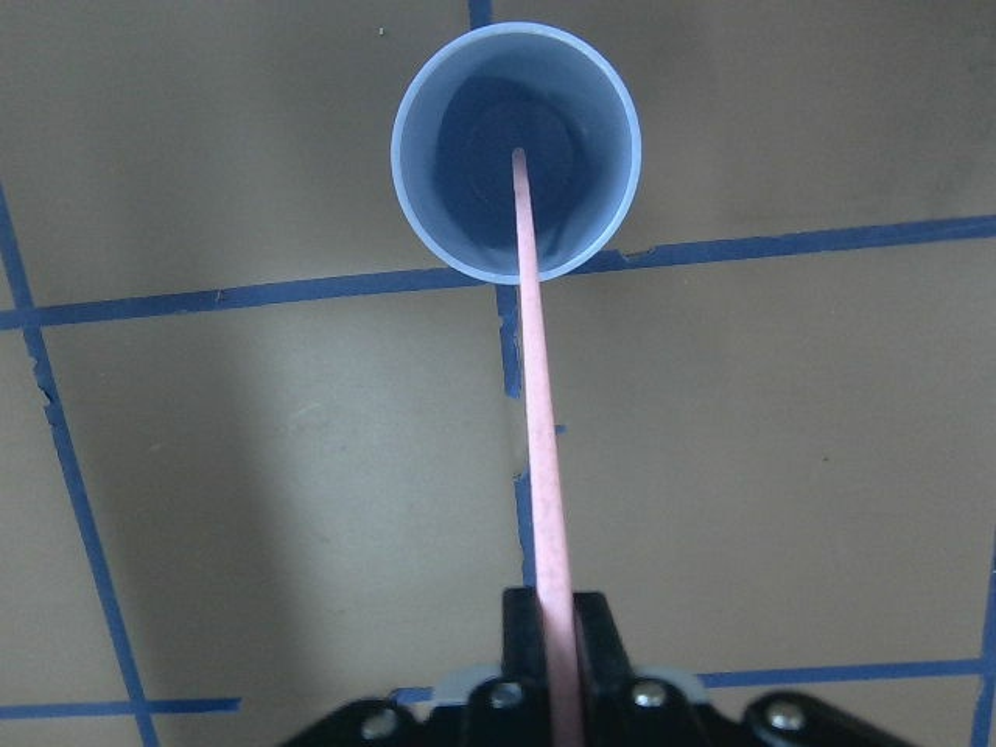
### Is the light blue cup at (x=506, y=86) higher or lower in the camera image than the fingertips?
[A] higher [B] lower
[A] higher

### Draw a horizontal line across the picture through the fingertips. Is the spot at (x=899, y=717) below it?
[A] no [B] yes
[B] yes

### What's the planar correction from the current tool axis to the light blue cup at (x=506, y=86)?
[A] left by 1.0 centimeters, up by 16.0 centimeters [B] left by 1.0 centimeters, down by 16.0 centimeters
[A] left by 1.0 centimeters, up by 16.0 centimeters

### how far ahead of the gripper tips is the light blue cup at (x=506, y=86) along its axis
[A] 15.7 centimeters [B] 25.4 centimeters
[A] 15.7 centimeters

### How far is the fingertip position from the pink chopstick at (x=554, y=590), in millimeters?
15 millimeters.

